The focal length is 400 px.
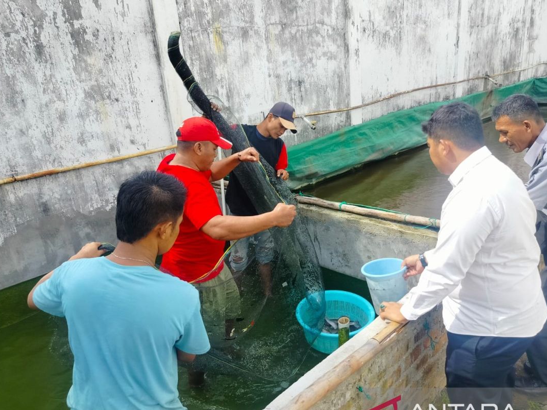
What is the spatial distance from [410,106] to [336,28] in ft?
11.0

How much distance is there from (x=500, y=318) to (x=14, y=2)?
5.38 m

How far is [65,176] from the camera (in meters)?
4.94

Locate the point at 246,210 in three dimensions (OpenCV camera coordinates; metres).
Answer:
(-0.27, 0.05, 3.88)

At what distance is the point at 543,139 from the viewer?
8.60 ft

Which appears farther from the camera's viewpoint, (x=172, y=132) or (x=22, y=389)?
(x=172, y=132)

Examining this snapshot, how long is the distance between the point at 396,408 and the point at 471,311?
0.89 metres

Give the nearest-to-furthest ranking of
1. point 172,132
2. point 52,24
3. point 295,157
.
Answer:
1. point 52,24
2. point 172,132
3. point 295,157

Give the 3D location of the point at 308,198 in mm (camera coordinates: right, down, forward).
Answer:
(410, -74, 4623)

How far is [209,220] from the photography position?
92.8 inches

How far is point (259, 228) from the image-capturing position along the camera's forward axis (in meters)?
2.47

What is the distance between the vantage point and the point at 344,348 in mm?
2204

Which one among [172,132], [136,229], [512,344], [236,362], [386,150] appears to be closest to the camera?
[136,229]

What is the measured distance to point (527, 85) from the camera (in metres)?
13.5

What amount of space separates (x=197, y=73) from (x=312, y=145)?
2.51 m

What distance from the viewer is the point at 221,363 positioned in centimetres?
293

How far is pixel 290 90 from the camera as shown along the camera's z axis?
7493 mm

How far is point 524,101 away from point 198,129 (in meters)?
2.09

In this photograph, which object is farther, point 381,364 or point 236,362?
point 236,362

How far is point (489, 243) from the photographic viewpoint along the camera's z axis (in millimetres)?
1836

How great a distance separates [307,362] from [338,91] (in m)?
6.31

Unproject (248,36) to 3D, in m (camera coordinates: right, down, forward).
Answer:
(-0.42, -2.84, 6.68)

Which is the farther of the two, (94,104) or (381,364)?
(94,104)
